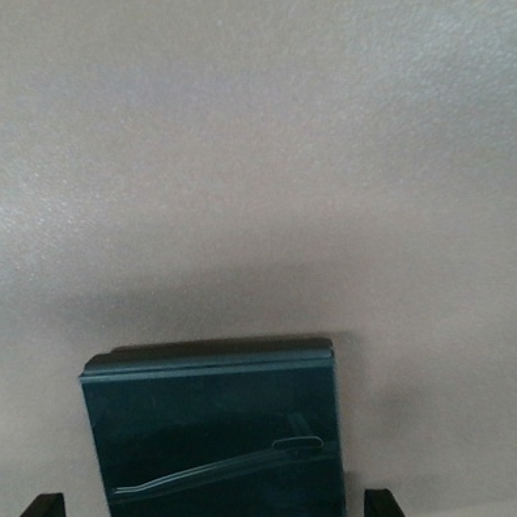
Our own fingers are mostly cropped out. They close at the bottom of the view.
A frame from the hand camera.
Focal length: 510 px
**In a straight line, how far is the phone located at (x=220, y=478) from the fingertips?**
1.3 inches

